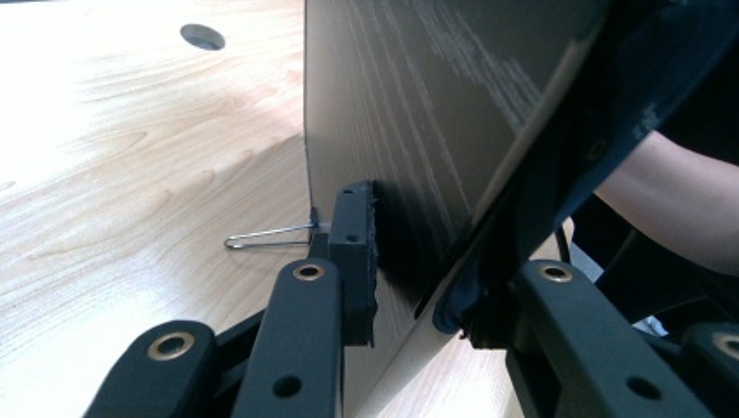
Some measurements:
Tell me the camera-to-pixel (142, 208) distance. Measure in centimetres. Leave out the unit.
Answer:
28.5
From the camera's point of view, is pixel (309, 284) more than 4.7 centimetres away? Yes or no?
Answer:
yes
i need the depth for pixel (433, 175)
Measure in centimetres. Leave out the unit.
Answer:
7.5
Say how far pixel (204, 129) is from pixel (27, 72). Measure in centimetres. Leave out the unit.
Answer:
14.0
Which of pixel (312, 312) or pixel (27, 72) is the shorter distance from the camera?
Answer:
pixel (312, 312)
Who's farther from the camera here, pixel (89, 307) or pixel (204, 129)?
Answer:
pixel (204, 129)
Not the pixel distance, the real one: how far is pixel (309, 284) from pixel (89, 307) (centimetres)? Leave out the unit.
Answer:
23.3
